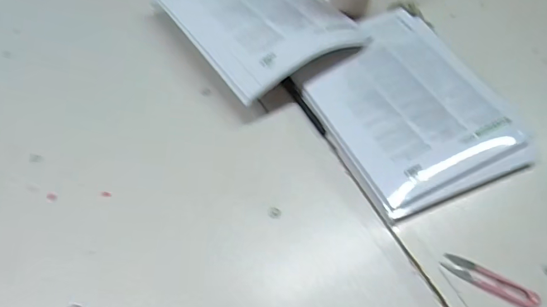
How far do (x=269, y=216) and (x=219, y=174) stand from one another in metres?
0.090

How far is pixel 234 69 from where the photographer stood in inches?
24.03

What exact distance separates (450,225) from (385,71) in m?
0.233

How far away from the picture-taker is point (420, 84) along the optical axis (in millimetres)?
607

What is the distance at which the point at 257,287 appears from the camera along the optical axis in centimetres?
48.8

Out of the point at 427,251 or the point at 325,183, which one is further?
the point at 325,183

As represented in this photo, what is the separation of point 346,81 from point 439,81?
0.428 feet

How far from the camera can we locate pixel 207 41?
0.640 metres

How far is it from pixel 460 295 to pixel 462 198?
0.394 feet

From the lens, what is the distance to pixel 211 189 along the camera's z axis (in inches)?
22.15

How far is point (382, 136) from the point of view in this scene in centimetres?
56.8

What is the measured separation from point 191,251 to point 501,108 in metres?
0.442

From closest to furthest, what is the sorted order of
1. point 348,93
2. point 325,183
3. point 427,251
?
point 427,251 → point 325,183 → point 348,93

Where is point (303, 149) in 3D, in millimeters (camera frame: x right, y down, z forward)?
(40, -6, 581)

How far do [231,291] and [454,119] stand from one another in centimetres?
35.4

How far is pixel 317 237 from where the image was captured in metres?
0.511

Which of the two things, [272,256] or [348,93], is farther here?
[348,93]

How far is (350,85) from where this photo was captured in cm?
61.3

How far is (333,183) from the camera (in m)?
0.548

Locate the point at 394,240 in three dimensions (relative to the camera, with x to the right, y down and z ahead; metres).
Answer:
(0.141, 0.101, 0.504)

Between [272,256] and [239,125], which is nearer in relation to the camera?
[272,256]

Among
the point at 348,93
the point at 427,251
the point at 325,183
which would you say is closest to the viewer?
the point at 427,251

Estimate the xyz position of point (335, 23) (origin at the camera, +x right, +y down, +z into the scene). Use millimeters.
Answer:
(93, -193, 661)
